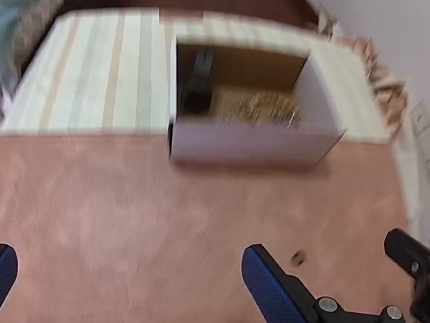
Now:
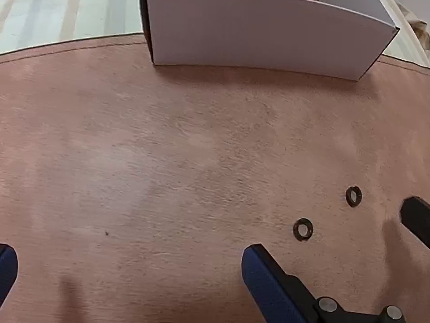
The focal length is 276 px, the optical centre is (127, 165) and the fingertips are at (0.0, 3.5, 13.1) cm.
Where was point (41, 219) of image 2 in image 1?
[92, 259]
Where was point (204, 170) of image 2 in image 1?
[200, 232]
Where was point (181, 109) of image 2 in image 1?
[187, 191]
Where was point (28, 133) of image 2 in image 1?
[81, 199]
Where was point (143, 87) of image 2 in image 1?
[162, 174]
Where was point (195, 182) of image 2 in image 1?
[193, 240]
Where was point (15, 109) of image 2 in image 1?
[69, 179]
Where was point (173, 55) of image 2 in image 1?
[185, 156]
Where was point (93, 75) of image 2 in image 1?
[128, 162]
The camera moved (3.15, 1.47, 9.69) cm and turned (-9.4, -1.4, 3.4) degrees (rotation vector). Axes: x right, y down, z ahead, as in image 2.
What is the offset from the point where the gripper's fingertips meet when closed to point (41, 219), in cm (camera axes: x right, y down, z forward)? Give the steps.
Match in image 1: (92, 259)
Lens distortion: small
Without the rotation = (92, 259) rotated by (9.4, 1.4, -3.4) degrees = (104, 212)
Parallax in x = 104 - 41 = 63 px
Pixels from centre = 104 - 127 = -23 px
Depth = (focal length * move right - pixels from centre * move ahead) / parallax = (276 * 3.15 - (-23) * 9.69) / 63 = (869.4 - (-222.87)) / 63 = 1092.27 / 63 = 17.3 cm
Right of the camera ~ -5.7 cm
Down from the camera ~ 3.5 cm
From the fingertips = (right, down, depth) - fingertips = (-5.7, 3.5, 17.3) - (0.0, 3.5, 13.1) = (-5.7, 0.0, 4.2) cm
Between the fingers? no
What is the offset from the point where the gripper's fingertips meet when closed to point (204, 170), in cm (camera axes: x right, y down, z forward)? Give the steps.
Match in image 1: (200, 232)
Lens distortion: too large to triangulate
Depth ~ 16.3 cm
Right of the camera ~ 4.7 cm
Down from the camera ~ 0.3 cm
From the fingertips = (right, down, depth) - fingertips = (4.7, 0.3, 16.3) - (0.0, 3.5, 13.1) = (4.7, -3.2, 3.2) cm
Between the fingers? no
